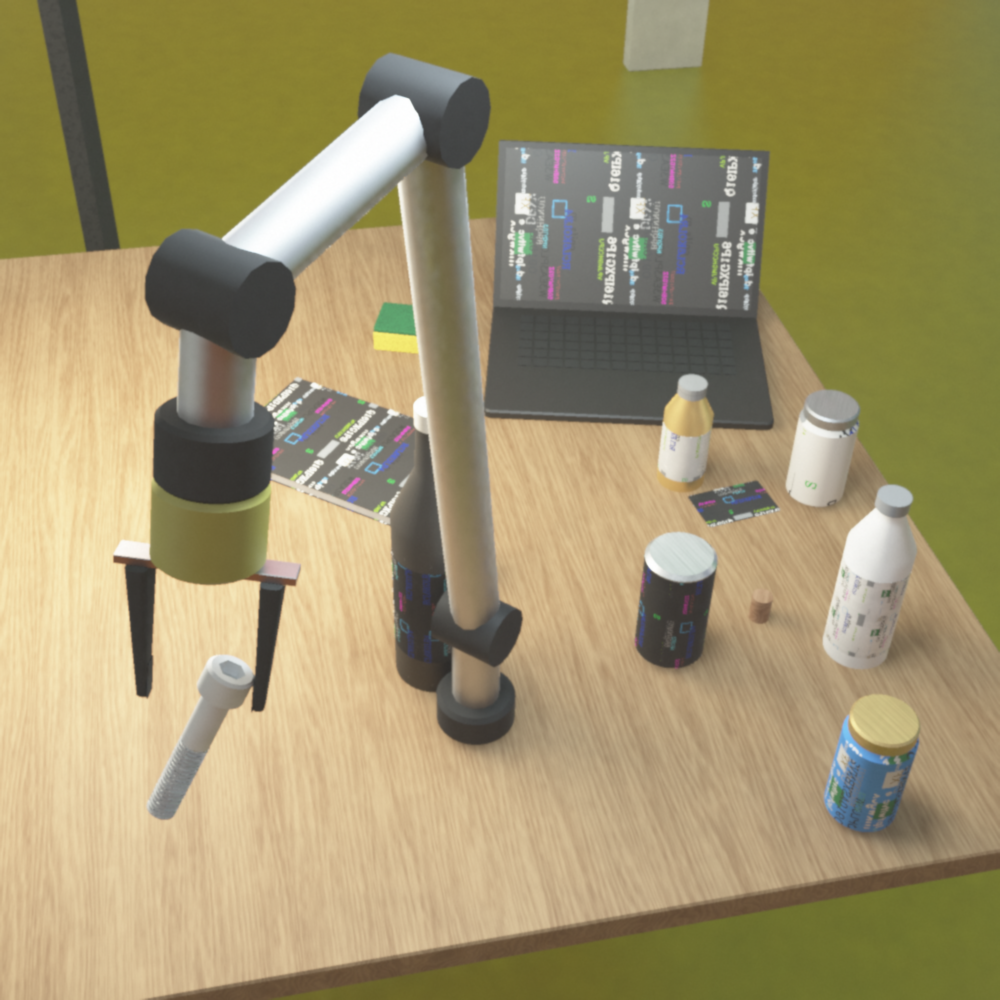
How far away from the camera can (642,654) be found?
1318 millimetres

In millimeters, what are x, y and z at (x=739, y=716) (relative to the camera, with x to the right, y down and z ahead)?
(219, 198, 1273)

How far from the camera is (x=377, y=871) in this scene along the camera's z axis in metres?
1.138

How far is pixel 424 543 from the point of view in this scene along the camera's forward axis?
116.8 centimetres

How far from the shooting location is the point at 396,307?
5.673 ft

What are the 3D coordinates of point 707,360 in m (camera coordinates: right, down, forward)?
(0.252, -0.169, 1.688)

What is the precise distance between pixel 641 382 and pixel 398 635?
0.535 m

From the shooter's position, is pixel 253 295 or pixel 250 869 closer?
pixel 253 295

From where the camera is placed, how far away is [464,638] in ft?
3.822

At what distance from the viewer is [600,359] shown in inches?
66.33

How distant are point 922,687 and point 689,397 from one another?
0.374 m

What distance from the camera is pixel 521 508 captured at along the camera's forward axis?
58.66 inches

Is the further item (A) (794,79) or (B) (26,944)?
(A) (794,79)

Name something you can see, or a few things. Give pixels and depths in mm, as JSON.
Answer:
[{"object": "cylinder", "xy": [760, 606], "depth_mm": 1350}, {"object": "card", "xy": [733, 503], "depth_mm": 1502}]

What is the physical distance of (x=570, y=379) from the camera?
165.3cm

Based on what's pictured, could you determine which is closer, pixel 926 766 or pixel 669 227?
pixel 926 766

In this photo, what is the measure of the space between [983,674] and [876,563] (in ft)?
0.606

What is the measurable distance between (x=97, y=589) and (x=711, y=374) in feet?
2.470
